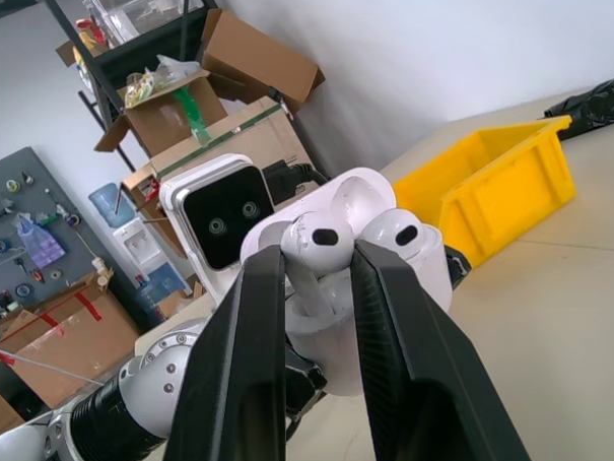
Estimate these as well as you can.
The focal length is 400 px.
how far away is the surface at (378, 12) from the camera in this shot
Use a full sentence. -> Measured from the camera, the surface at (378, 12) is 89.3 cm away.
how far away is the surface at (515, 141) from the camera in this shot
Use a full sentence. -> Measured from the camera, the surface at (515, 141) is 42.6 cm away.
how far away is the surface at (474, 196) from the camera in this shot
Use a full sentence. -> Measured from the camera, the surface at (474, 196) is 35.2 cm away.
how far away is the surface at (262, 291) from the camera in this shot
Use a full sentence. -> Measured from the camera, the surface at (262, 291) is 7.3 cm away.
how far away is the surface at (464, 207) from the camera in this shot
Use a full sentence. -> Measured from the camera, the surface at (464, 207) is 35.1 cm away.
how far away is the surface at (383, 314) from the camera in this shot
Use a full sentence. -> Measured from the camera, the surface at (383, 314) is 6.9 cm away.
